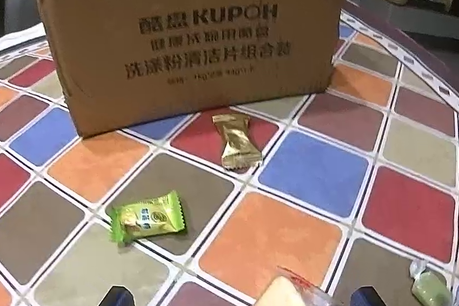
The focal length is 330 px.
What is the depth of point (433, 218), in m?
0.208
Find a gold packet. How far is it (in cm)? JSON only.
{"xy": [241, 153], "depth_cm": 23.6}
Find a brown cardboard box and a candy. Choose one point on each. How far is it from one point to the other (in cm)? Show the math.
Brown cardboard box: at (160, 24), depth ≈ 20.3 cm
Candy: at (154, 217), depth ≈ 19.1 cm
Difference across the image ≈ 13.3 cm
Depth difference = 20.3 - 19.1 = 1.2 cm
Straight-line distance = sqrt(difference across the image^2 + depth difference^2) = sqrt(13.3^2 + 1.2^2) = 13.4 cm
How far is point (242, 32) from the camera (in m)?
0.228
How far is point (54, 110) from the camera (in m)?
0.290
